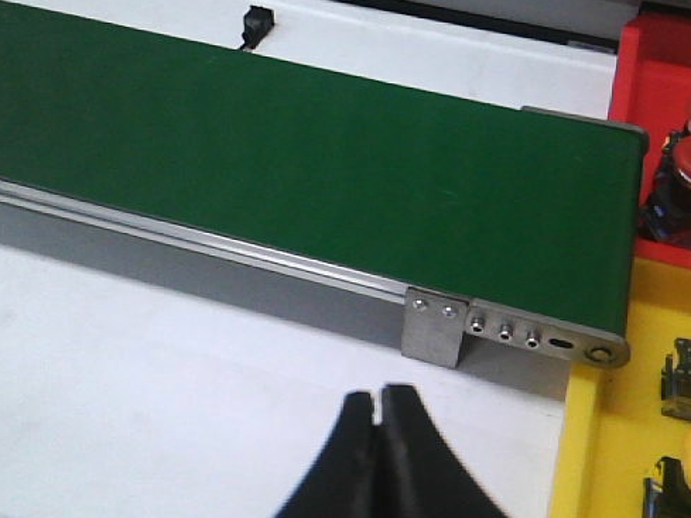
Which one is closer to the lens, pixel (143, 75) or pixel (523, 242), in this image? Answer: pixel (523, 242)
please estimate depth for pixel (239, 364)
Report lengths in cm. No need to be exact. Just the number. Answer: 41
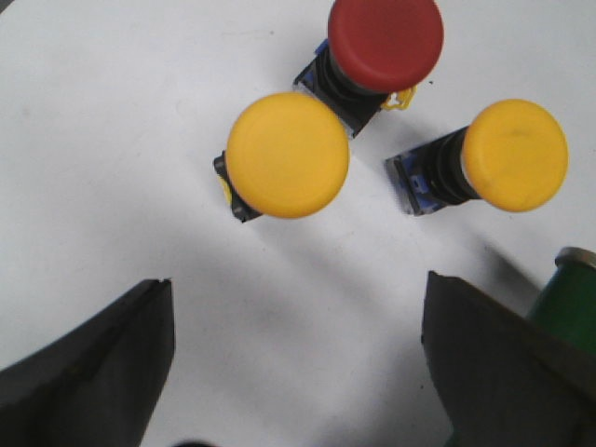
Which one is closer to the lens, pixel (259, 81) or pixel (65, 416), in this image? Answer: pixel (65, 416)
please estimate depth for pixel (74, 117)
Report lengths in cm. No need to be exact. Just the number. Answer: 20
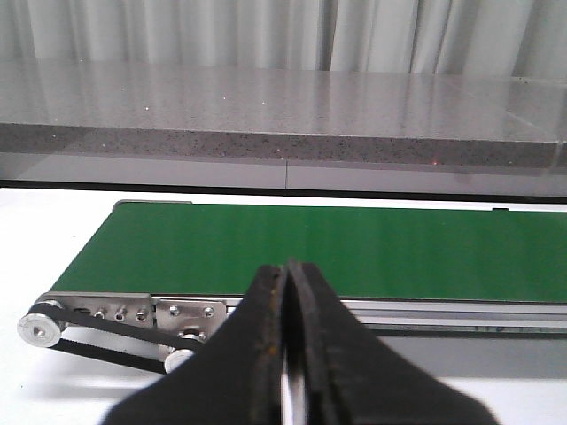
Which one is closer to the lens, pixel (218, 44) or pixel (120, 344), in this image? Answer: pixel (120, 344)
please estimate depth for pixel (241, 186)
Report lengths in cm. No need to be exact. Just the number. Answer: 65
